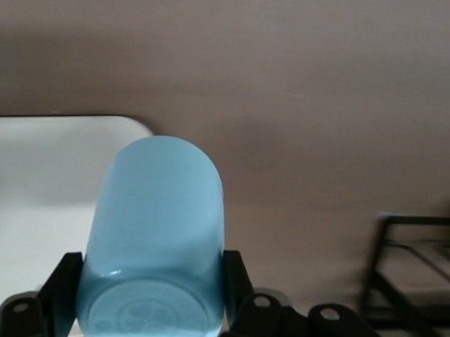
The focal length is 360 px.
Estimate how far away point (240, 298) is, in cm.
11.9
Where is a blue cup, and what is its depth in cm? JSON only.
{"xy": [150, 293], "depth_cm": 12.6}
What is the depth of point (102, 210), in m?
0.166
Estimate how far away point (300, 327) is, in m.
0.107
